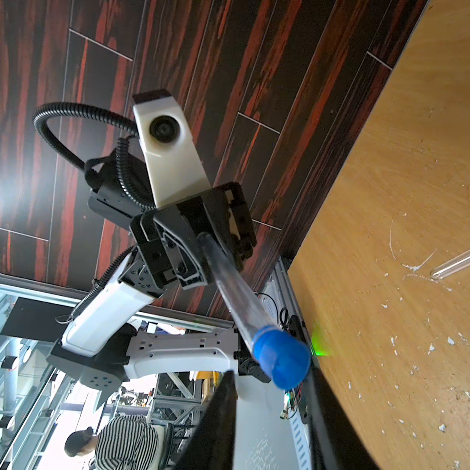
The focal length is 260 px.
<question>Width of the blue stopper please. Tell me briefly.</question>
<answer>The blue stopper is approximately 16 mm in width.</answer>
<question>From this vantage point, how far off is the blue stopper? Tell me briefly.</question>
<answer>The depth of the blue stopper is 95 mm.</answer>
